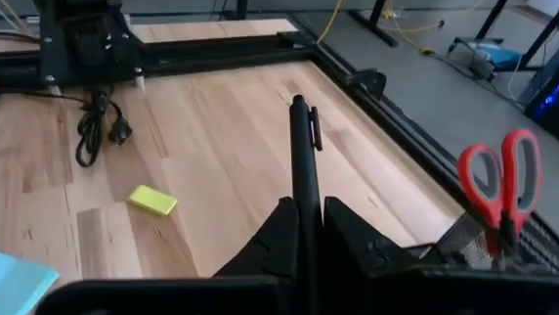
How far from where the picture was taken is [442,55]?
9.460 ft

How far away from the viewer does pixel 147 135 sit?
388 millimetres

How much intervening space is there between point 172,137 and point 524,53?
132.58 inches

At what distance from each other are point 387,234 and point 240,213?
0.523 feet

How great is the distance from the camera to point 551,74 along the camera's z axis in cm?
229.3

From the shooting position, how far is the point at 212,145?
39.5 cm

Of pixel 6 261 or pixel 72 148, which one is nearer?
pixel 6 261

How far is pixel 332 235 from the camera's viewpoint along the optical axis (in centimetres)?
8.1

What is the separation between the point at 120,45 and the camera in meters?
0.450

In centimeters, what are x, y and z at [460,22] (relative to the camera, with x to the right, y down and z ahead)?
(209.7, -156.6, 365.8)

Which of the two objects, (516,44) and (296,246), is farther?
(516,44)

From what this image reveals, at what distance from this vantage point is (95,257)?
27.2cm

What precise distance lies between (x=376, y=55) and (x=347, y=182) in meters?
2.553

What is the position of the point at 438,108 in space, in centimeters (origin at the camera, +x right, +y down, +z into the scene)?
(111.0, -34.5, 221.9)

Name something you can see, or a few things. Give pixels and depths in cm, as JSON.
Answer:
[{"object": "black pen", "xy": [299, 153], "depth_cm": 12.0}]

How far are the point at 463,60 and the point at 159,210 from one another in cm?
327.6

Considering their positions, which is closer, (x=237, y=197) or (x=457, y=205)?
(x=237, y=197)

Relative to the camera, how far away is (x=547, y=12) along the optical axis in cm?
366.9
